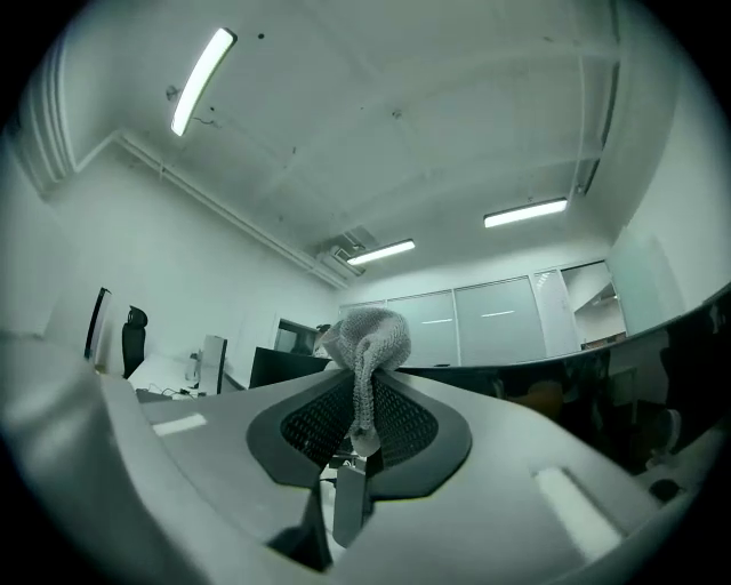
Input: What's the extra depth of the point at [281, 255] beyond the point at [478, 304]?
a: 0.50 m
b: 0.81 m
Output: b
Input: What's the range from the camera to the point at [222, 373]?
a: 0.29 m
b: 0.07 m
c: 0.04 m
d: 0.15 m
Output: a
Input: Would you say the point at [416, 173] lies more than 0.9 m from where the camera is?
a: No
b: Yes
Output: b
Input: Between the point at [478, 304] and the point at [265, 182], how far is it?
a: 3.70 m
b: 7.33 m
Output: a
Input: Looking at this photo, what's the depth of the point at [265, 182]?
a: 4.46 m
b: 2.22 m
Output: b
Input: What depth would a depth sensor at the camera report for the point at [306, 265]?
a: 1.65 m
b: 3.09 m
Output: b
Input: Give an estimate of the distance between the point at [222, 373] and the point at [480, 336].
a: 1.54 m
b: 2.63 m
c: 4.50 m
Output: b
